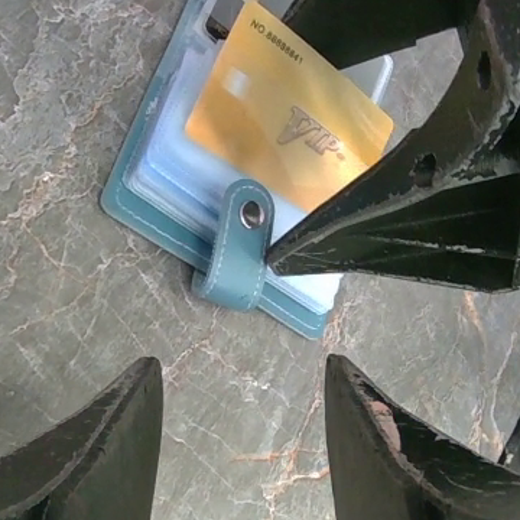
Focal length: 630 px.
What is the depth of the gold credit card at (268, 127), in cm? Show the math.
True size: about 5.4 cm
Edge pixels: (236, 165), (327, 60)
Size in the image = sqrt((327 - 236)^2 + (165 - 60)^2) = 139 px
Depth = focal length * true size / size in the image = 630 * 5.4 / 139 = 24.5 cm
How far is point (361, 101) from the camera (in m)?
0.250
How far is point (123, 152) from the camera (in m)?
0.210
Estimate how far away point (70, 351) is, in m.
0.188
